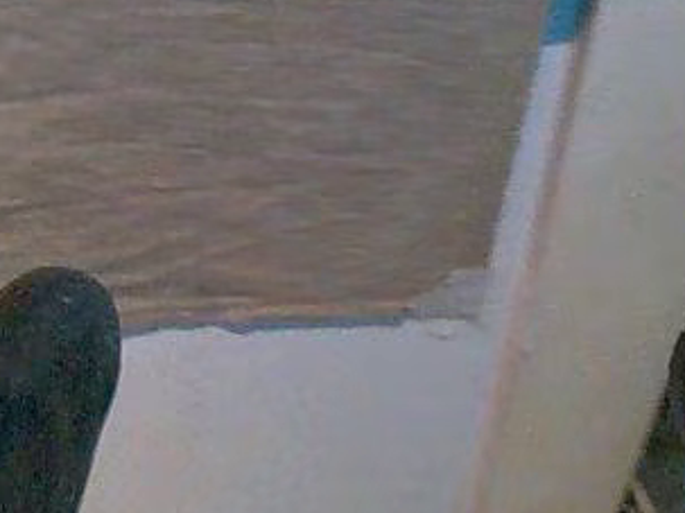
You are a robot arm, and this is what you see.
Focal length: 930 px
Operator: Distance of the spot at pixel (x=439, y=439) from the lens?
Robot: About 0.514 metres.
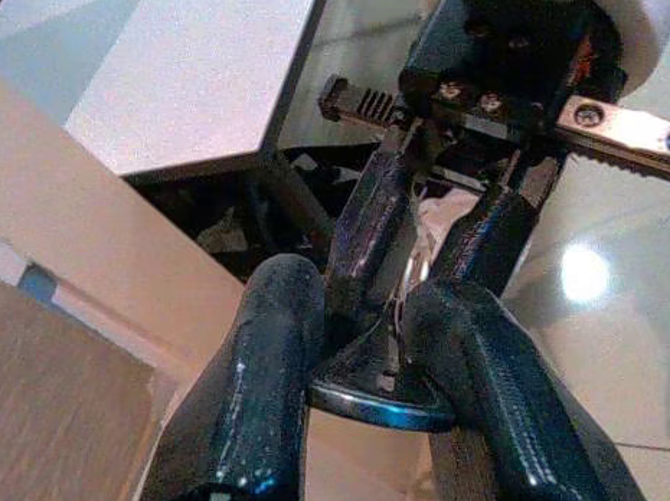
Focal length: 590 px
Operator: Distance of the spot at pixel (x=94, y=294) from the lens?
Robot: About 0.419 metres.
